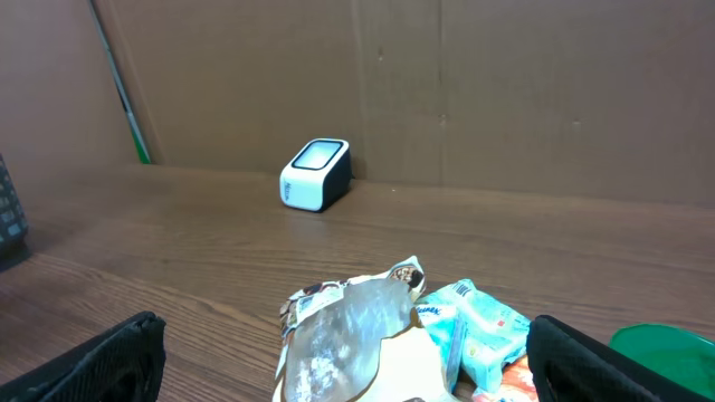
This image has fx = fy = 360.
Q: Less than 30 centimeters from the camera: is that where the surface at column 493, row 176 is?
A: No
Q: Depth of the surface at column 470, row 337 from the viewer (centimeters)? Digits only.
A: 29.6
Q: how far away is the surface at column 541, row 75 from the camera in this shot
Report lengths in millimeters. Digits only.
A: 511
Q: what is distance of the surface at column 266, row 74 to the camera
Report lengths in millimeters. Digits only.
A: 725
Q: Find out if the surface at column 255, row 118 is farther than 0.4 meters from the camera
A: Yes
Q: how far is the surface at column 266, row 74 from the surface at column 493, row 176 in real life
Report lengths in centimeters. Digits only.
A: 47.6
